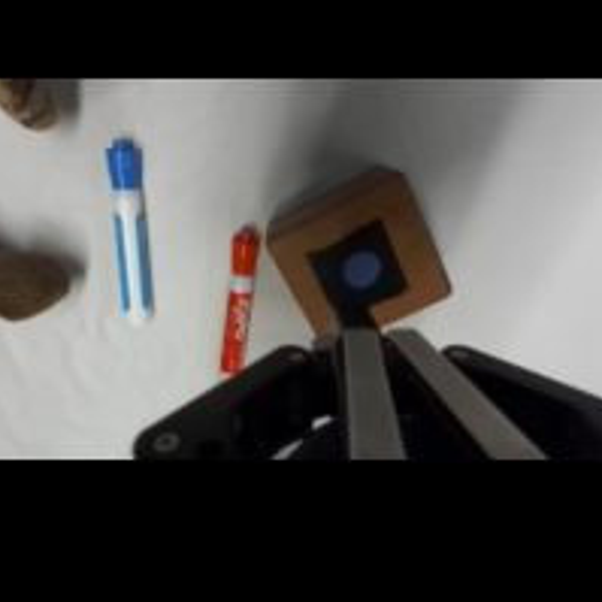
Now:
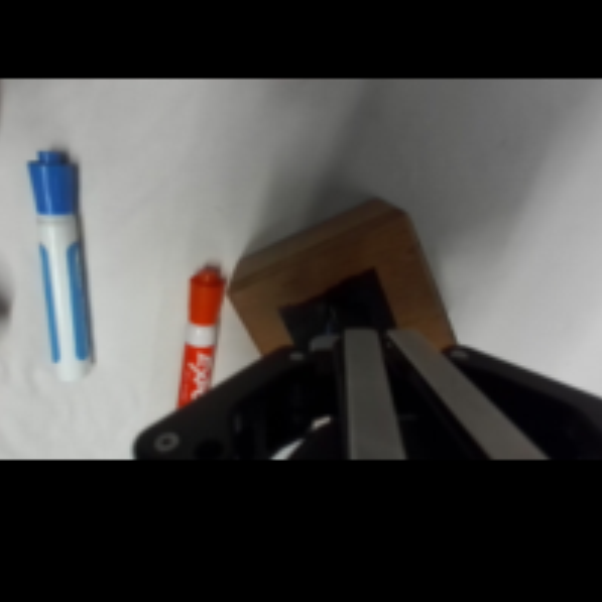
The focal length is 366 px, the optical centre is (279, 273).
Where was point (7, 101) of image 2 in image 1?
[87, 100]
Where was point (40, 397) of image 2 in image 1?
[110, 344]
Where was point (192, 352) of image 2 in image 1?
[235, 298]
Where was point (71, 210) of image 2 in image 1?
[137, 186]
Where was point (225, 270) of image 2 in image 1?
[259, 229]
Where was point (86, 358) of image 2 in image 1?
[148, 308]
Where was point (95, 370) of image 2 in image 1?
[155, 318]
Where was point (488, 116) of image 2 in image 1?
[468, 96]
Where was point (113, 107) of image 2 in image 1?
[170, 102]
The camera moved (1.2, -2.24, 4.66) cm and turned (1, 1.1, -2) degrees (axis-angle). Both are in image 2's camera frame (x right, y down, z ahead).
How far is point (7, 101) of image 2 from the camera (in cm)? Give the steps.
In image 1: (87, 100)
Lens distortion: small
Corrected for the turn = (87, 100) rotated by (-1, -1.1, 2) degrees = (86, 99)
Parallax in x = 86 − 7 = 79 px
Pixels from centre = 86 − 279 = -193 px
Depth = (focal length × move right − pixels from centre × move ahead) / parallax = (366 × 1.2 − (-193) × 4.66) / 79 = (439.2 − (-899.38)) / 79 = 1338.58 / 79 = 16.9 cm
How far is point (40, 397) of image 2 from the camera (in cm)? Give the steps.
In image 1: (110, 344)
Lens distortion: small
Corrected for the turn = (110, 344) rotated by (-1, -1.1, 2) degrees = (98, 345)
Parallax in x = 98 − 40 = 58 px
Pixels from centre = 98 − 279 = -181 px
Depth = (focal length × move right − pixels from centre × move ahead) / parallax = (366 × 1.2 − (-181) × 4.66) / 58 = (439.2 − (-843.46)) / 58 = 1282.66 / 58 = 22.1 cm
